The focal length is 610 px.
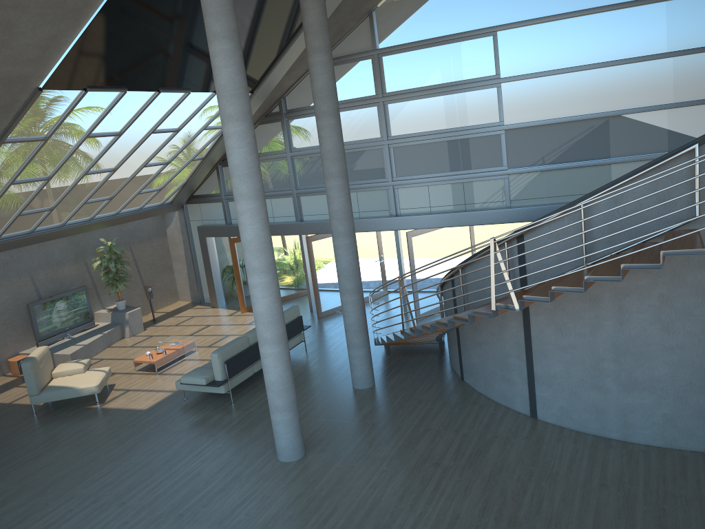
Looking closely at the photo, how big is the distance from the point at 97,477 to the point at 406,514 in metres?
4.39

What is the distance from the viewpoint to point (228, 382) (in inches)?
396

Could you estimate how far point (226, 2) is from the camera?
22.7 ft

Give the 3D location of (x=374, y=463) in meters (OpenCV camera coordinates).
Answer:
(0.27, 2.51, 7.70)

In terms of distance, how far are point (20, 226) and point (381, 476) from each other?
9.02 meters

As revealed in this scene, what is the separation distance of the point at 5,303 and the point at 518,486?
11.6 m

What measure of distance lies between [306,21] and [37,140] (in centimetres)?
452

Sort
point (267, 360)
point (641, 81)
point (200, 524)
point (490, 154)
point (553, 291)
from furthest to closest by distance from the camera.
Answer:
point (490, 154) > point (641, 81) > point (267, 360) > point (200, 524) > point (553, 291)

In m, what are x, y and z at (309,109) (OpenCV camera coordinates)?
(-0.97, -3.49, 13.73)

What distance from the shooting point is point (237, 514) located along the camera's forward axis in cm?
699

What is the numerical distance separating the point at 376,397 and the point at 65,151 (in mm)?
6651

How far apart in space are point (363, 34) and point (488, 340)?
7321 mm

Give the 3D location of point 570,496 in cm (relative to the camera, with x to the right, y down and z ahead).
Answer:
(233, 248, 653)

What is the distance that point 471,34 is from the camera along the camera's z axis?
38.8 feet

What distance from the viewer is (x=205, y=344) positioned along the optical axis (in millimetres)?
13577

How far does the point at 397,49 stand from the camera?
12.5m

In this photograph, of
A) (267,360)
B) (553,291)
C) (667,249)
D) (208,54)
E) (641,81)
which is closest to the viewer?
(667,249)

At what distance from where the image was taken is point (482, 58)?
11912 mm

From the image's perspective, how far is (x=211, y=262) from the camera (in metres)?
16.5

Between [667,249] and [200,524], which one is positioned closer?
[667,249]

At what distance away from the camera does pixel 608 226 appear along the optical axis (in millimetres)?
6967

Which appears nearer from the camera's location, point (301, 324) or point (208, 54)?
point (208, 54)
